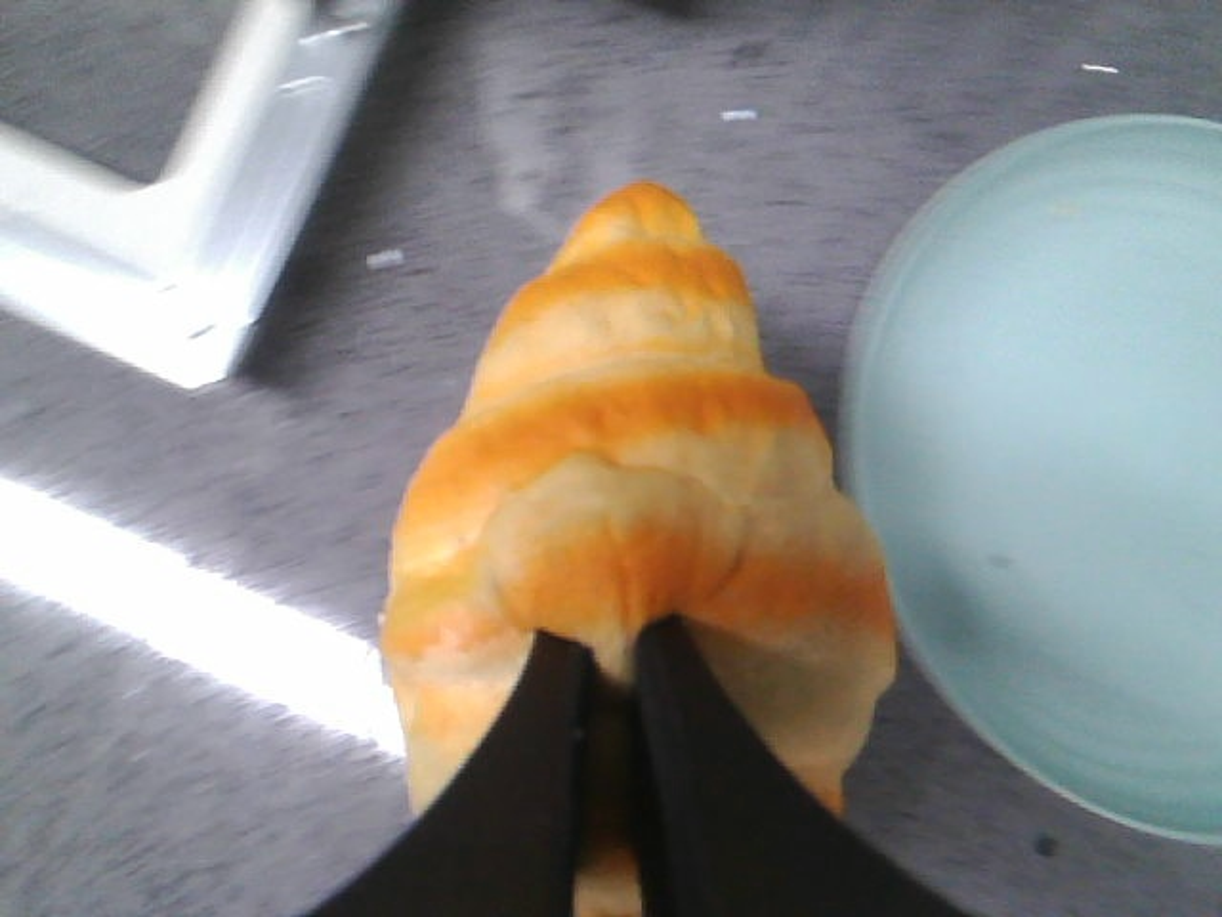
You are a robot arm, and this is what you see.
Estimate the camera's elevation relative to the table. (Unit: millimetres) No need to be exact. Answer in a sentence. The camera is at 271 mm.
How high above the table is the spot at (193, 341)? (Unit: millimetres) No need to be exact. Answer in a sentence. It's 38 mm up.
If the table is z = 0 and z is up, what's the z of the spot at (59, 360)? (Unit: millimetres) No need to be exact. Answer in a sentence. Its height is 0 mm.
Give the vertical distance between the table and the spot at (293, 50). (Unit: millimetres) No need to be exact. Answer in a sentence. It's 40 mm up.
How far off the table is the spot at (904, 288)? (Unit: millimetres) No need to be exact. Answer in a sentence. Its height is 21 mm.
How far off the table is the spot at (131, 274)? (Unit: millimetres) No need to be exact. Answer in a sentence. It's 38 mm up.
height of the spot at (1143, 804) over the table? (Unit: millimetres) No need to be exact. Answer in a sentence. It's 16 mm up.
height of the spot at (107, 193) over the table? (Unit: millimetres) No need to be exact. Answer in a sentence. It's 38 mm up.
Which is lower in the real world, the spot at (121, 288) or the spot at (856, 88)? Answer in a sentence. The spot at (856, 88) is lower.
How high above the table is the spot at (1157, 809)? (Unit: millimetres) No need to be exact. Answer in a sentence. It's 17 mm up.
